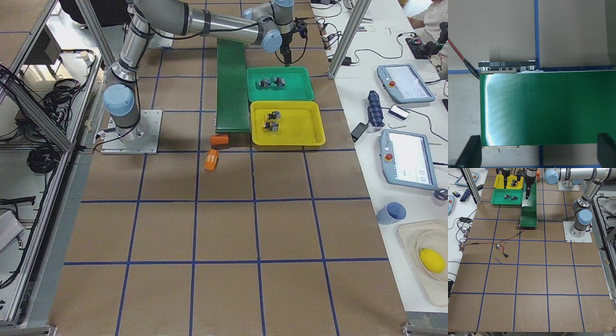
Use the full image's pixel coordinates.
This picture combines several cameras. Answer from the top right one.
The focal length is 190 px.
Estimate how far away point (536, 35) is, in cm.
46.7
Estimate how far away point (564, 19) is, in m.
0.47
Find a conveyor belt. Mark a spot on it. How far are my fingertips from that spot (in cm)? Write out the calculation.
Where the fingertips would meet: at (537, 138), depth ≈ 16.0 cm
Conveyor belt: at (562, 106), depth ≈ 39.2 cm
Ahead = object depth − fingertip depth = 39.2 − 16.0 = 23.2 cm
Right of the fingertips ≈ 6.9 cm
Down from the fingertips ≈ 1.7 cm
Total distance = √(ahead² + right² + down²) = √(23.2² + 6.9² + 1.7²) = 24.3 cm
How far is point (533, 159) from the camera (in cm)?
46.2
